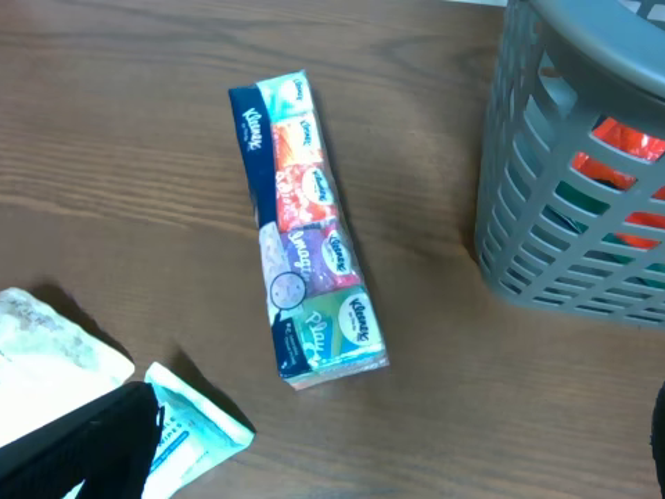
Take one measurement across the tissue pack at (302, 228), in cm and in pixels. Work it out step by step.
True span ≈ 6.5 cm
Edge pixels: (260, 240), (344, 217)
Span in the image = √((344 - 260)² + (240 - 217)²) = 87 px
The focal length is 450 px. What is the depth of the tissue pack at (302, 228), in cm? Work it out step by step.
Depth = focal length · true span / span in the image = 450 · 6.5 / 87 = 33.6 cm
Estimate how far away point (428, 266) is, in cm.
39.1
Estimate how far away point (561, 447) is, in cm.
33.0
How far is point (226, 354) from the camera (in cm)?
35.3
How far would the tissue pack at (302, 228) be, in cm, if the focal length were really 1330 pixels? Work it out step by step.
Depth = focal length · true span / span in the image = 1330 · 6.5 / 87 = 99.4 cm
